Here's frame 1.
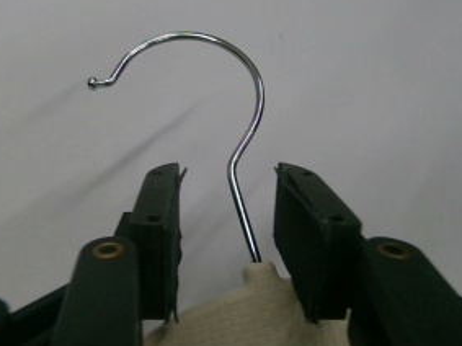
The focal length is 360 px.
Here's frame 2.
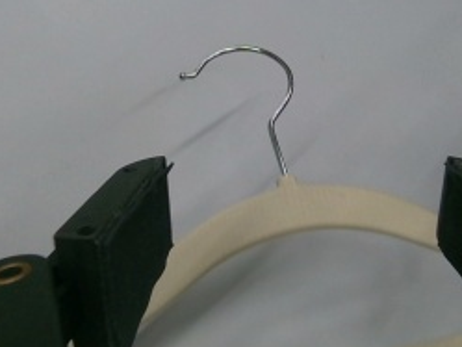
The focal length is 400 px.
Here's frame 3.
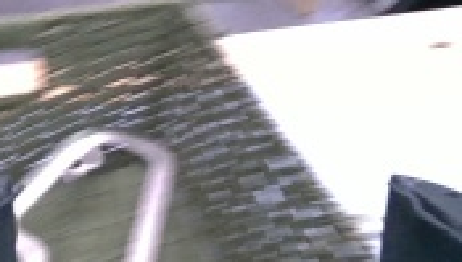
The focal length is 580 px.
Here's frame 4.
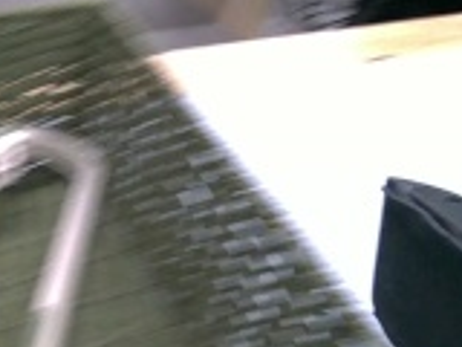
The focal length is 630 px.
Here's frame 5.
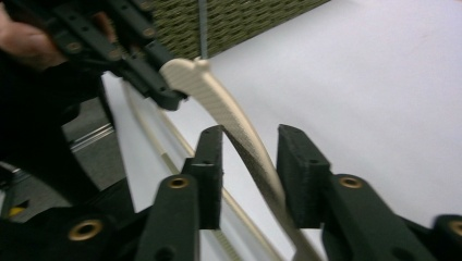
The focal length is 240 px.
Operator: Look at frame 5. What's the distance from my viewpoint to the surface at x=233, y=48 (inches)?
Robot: 14.9 inches.
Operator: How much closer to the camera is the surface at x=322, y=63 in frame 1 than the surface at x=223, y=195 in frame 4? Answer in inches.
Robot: 2.4 inches.
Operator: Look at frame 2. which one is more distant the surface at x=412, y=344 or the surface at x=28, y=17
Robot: The surface at x=28, y=17.
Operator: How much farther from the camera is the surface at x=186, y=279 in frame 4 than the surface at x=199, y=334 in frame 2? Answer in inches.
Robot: 5.7 inches.
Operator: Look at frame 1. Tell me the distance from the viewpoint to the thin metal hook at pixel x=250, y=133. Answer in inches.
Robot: 6.6 inches.
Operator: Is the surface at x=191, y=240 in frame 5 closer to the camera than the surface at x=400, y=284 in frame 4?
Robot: Yes.
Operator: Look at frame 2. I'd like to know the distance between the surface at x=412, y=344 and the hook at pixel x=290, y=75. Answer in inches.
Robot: 6.5 inches.
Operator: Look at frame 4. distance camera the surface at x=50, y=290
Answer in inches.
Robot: 12.6 inches.
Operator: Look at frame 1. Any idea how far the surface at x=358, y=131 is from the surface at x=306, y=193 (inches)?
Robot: 4.5 inches.
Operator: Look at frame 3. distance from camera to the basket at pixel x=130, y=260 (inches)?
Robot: 12.9 inches.
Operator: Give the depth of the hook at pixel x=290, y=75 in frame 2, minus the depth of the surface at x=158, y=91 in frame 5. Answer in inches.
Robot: 4.3 inches.
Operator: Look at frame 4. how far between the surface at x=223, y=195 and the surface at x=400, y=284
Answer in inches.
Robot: 6.6 inches.
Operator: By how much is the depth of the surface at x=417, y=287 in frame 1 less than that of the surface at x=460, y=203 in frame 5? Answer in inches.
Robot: 4.3 inches.
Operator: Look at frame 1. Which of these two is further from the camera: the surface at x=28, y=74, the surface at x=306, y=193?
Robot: The surface at x=28, y=74.
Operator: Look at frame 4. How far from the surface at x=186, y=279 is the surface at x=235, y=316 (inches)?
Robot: 1.7 inches.
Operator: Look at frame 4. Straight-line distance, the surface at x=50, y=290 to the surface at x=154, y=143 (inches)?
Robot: 3.8 inches.
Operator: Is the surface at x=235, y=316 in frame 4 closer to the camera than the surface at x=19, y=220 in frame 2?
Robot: No.
